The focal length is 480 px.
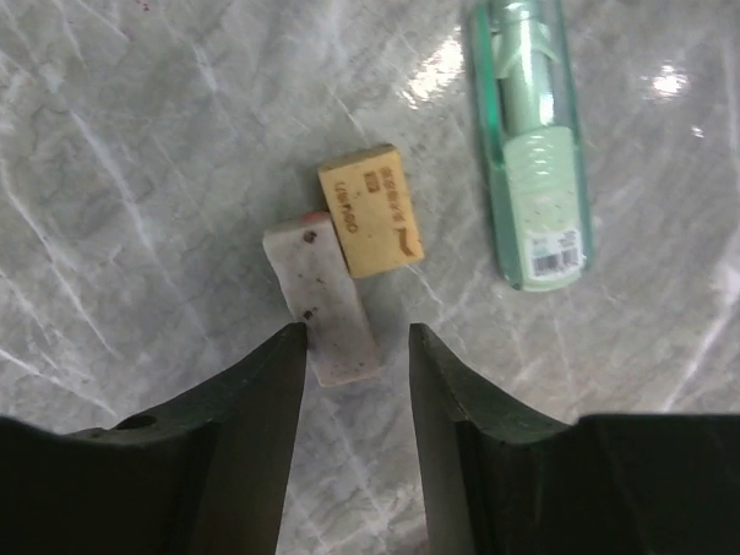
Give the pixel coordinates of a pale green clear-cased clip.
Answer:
[532, 142]

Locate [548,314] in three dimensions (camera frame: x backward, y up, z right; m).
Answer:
(-0.166, -0.013, 0.062)

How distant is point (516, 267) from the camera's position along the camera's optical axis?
0.14 m

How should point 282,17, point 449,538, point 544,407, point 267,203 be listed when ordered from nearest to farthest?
1. point 449,538
2. point 282,17
3. point 267,203
4. point 544,407

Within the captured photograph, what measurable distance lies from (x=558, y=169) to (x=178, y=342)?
0.13m

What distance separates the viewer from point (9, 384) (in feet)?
0.52

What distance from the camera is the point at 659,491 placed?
3.2 cm

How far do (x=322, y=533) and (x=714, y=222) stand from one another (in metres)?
0.19

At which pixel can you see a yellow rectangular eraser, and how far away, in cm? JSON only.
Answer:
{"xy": [370, 212], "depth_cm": 13.1}

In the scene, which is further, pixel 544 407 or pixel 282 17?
pixel 544 407

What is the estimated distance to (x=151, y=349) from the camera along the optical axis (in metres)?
0.16

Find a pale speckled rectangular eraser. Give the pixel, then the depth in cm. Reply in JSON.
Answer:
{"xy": [320, 304], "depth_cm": 14.2}

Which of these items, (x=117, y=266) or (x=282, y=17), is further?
(x=117, y=266)

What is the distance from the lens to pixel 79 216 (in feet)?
0.45

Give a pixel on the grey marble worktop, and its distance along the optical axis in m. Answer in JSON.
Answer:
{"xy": [118, 130], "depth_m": 0.128}

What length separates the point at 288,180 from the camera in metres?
0.14

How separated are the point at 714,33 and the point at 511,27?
0.06 meters

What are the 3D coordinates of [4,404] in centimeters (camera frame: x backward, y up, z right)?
(-16.2, -4.3, -12.4)

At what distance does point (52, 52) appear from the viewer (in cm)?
11.8

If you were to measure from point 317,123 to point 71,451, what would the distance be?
0.11m

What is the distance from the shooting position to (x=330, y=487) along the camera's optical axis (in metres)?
0.19
